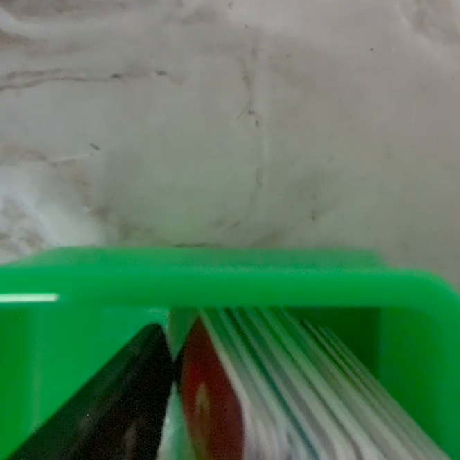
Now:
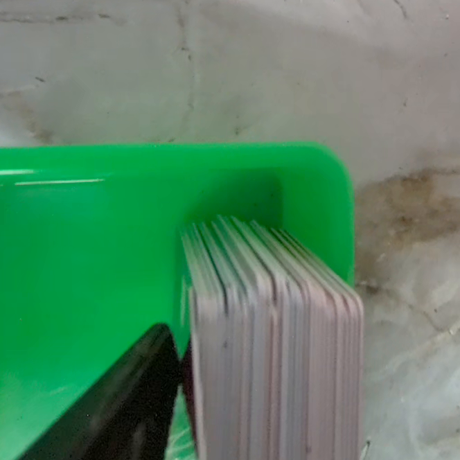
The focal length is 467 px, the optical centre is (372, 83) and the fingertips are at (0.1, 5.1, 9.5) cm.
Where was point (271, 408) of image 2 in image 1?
out of view
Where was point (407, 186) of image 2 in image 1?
out of view
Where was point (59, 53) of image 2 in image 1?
[114, 117]
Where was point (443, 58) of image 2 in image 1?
out of view
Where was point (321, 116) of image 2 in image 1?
[419, 201]
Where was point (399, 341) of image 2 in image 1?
out of view
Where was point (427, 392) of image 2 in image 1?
out of view
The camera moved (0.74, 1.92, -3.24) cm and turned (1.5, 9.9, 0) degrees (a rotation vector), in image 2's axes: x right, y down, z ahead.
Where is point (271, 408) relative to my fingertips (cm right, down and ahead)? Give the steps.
In image 1: out of view, so can't triangulate
Estimated depth ≈ 7.1 cm
Right of the camera ≈ -1.5 cm
Down from the camera ≈ 4.6 cm
Offset = (right, down, depth) - fingertips = (-1.5, 4.6, 7.1) - (0.1, 5.1, 9.5) = (-1.6, -0.5, -2.4) cm
Between the fingers? maybe
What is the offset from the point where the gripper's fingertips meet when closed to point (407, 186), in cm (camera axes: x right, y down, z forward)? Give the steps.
In image 1: out of view, so can't triangulate
Estimated depth ≈ 14.0 cm
Right of the camera ≈ 1.1 cm
Down from the camera ≈ 2.9 cm
Offset = (right, down, depth) - fingertips = (1.1, 2.9, 14.0) - (0.1, 5.1, 9.5) = (1.0, -2.2, 4.5) cm
Between the fingers? no
